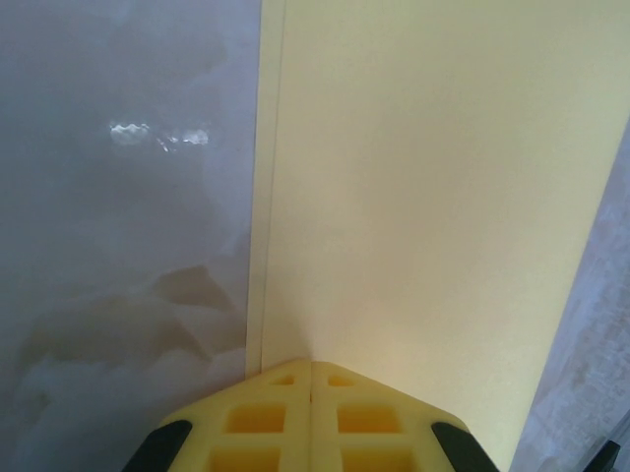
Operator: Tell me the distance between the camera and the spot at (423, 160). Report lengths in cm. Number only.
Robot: 9.6
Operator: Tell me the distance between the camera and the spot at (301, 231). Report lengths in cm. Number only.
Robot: 7.9
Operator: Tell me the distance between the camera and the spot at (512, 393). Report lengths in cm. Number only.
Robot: 18.7
